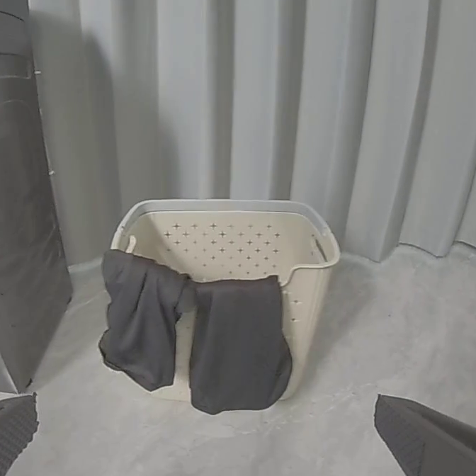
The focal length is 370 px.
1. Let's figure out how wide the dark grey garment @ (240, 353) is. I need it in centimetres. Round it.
Maybe 15 centimetres.
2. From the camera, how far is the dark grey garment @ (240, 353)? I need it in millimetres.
Close to 567 millimetres.
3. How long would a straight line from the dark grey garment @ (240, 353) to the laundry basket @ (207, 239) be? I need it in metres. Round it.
About 0.30 metres, straight-line.
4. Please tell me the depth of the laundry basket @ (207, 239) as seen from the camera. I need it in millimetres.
Close to 812 millimetres.
